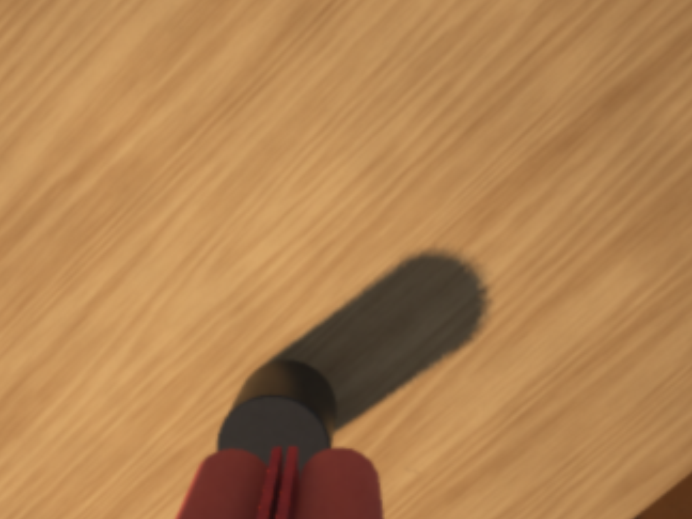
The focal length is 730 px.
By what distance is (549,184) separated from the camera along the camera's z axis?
8.54 inches

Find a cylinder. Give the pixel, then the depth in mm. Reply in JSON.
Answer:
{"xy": [280, 413], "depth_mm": 195}

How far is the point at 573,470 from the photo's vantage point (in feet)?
0.75

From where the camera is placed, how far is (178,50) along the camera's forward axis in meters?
0.21

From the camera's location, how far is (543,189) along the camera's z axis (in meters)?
0.22

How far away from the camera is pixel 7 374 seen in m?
0.23

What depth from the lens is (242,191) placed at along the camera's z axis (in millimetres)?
220

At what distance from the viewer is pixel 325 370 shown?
0.746 feet
